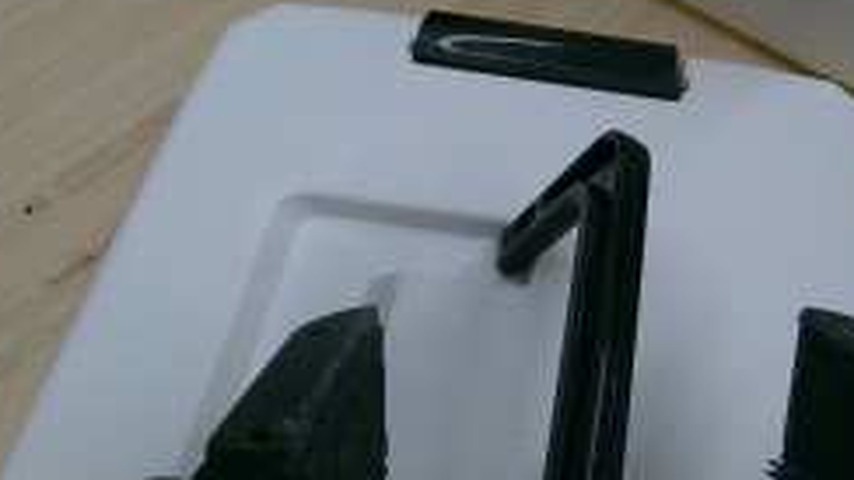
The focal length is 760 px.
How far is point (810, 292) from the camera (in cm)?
17.0
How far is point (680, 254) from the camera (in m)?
0.173
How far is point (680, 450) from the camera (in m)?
0.154
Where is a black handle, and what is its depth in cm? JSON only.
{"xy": [593, 418], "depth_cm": 8.5}
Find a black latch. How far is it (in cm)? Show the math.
Location: (551, 54)
Opposite edges: (419, 35), (682, 74)
Apparent size = √((682 − 419)² + (74 − 35)²) = 266 px
Actual size ≈ 6.8 cm
Distance = focal length × actual size / apparent size = 760 × 6.8 / 266 = 19.4 cm
